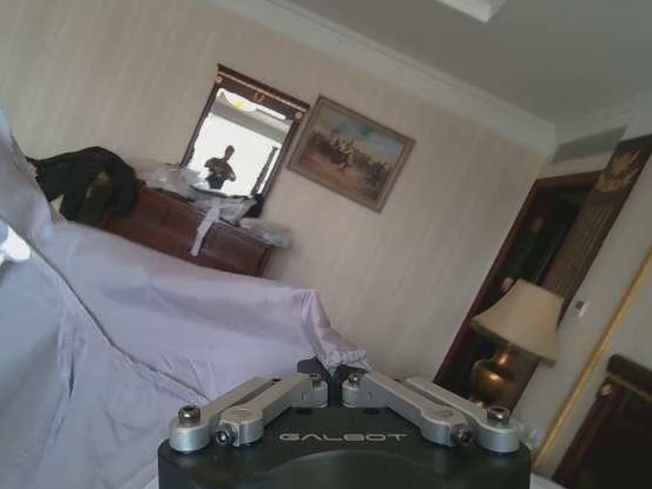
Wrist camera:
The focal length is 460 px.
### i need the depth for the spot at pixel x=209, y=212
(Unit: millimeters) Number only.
3081

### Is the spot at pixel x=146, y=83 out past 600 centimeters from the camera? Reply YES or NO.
NO

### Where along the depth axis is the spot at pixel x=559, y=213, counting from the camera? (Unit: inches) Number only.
137.4

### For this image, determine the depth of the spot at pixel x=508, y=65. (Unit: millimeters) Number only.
2962

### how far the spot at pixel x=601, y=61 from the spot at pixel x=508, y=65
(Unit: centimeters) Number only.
57.9

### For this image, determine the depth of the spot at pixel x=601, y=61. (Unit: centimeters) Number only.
249.5

